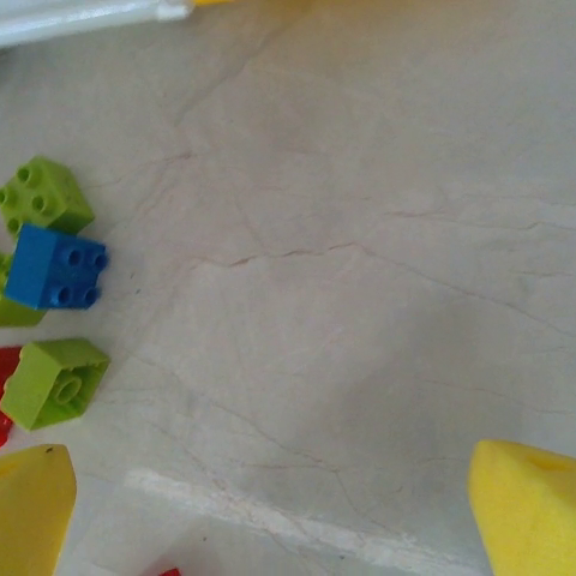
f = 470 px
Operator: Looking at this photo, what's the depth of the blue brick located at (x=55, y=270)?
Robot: 19.1 cm
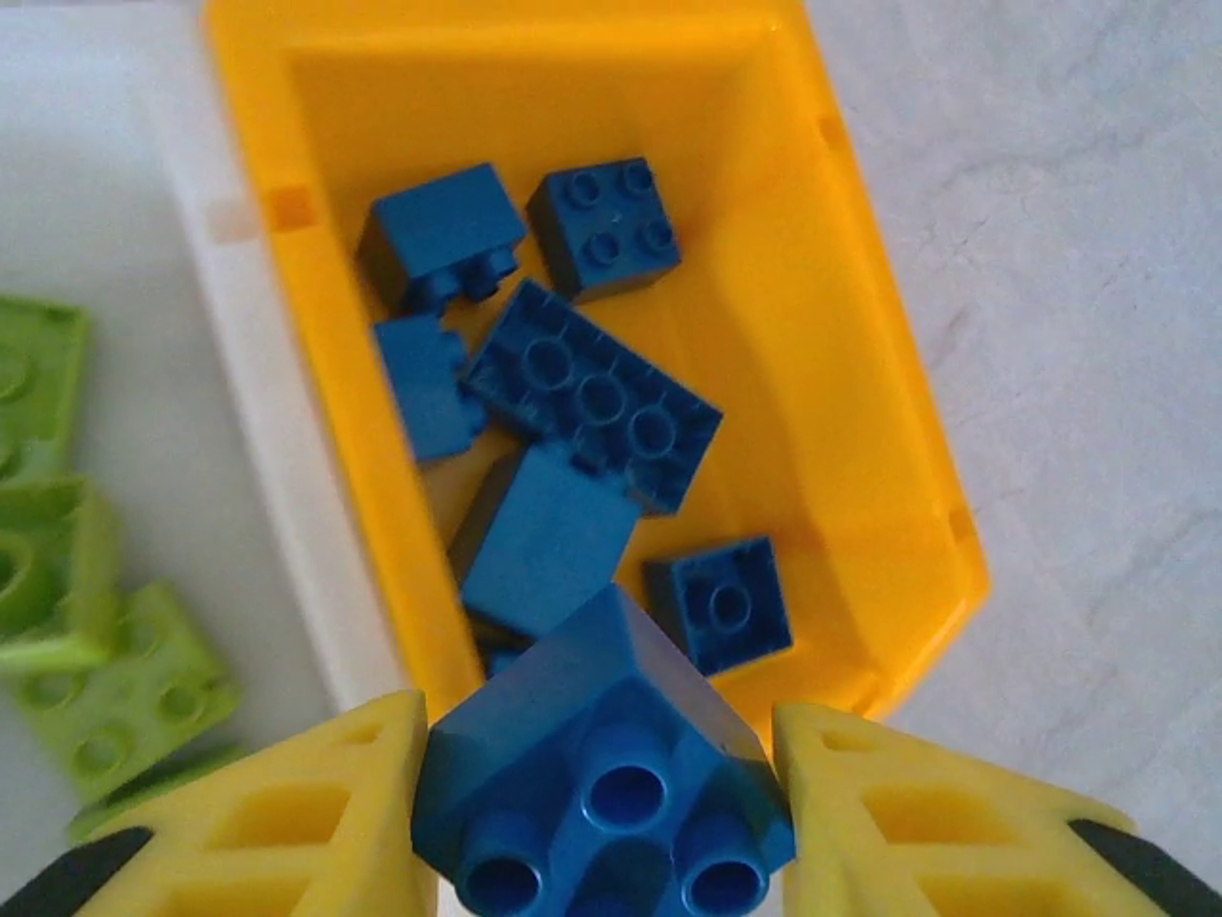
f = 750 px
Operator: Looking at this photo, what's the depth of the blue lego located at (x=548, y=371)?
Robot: 18.6 cm
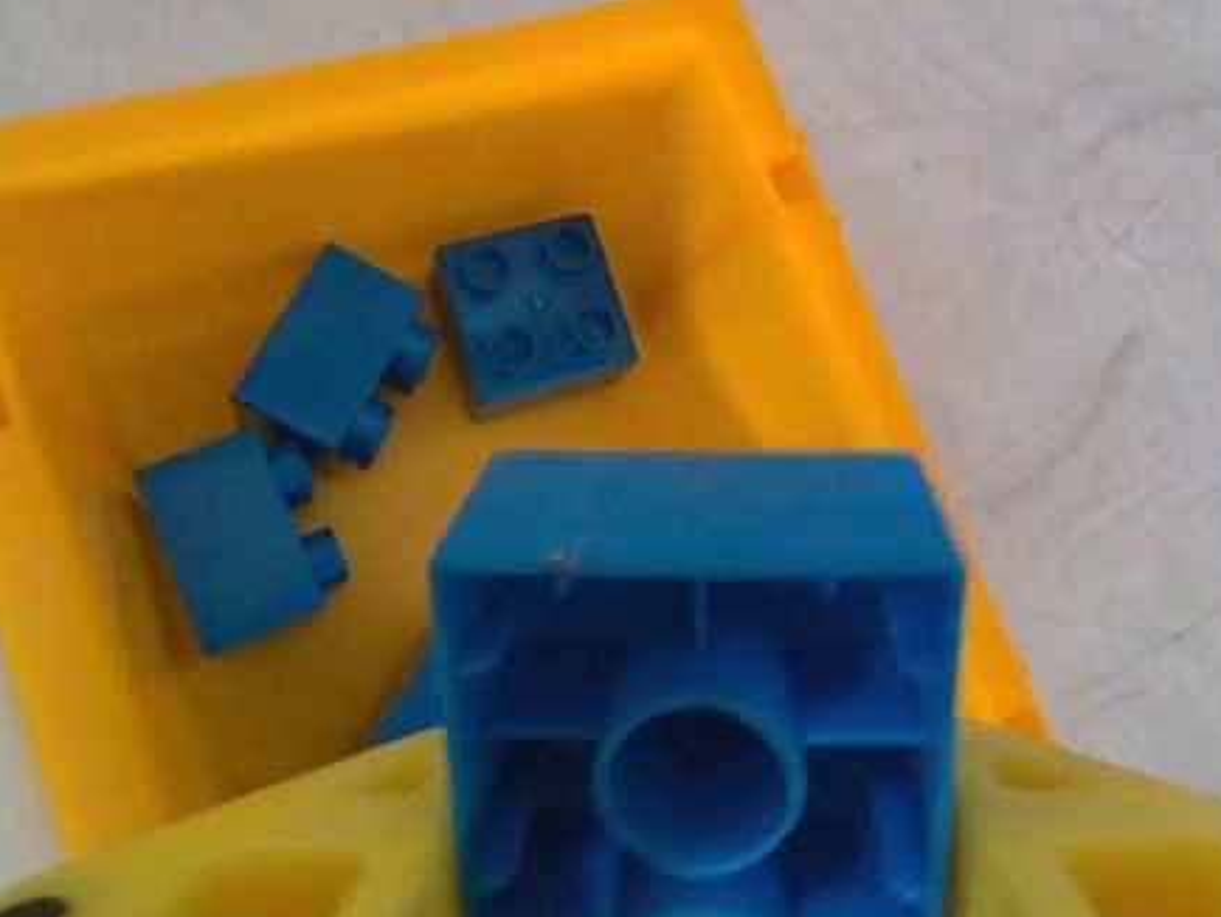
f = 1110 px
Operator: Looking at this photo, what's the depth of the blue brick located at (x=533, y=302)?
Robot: 20.3 cm
